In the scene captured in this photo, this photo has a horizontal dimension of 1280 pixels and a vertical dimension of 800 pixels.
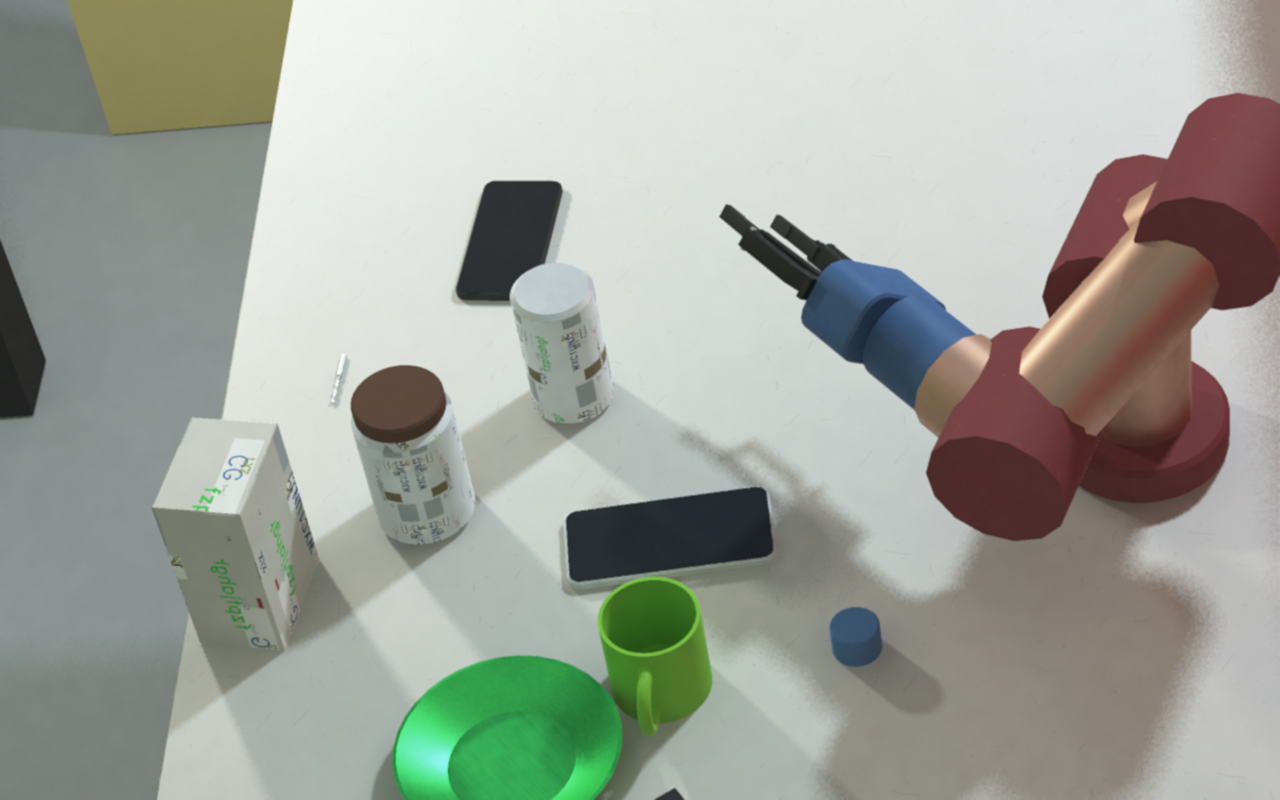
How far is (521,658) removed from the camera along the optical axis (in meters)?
2.265

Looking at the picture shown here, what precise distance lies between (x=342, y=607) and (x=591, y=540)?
19.7 cm

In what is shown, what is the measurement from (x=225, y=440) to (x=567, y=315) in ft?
0.934

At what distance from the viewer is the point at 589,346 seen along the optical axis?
2409mm

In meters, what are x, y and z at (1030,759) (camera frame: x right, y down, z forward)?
(0.275, 0.253, 2.171)

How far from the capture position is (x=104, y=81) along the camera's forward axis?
409.2 cm

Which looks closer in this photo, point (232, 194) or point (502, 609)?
point (502, 609)

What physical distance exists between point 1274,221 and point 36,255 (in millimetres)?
2268

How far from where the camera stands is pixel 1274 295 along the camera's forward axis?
96.81 inches

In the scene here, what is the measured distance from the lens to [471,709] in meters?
2.258

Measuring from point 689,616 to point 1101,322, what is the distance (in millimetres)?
369

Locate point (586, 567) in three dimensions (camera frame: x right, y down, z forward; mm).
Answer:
(-41, 127, 2341)

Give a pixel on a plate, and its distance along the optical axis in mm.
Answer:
[509, 734], 2243 mm

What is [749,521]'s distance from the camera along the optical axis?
2.352m

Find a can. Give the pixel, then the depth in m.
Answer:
(562, 342), 2.392 m

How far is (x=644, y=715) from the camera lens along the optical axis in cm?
217.6

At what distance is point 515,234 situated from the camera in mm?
2616

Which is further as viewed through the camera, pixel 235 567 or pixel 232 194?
pixel 232 194

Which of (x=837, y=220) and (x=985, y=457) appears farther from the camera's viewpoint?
(x=837, y=220)
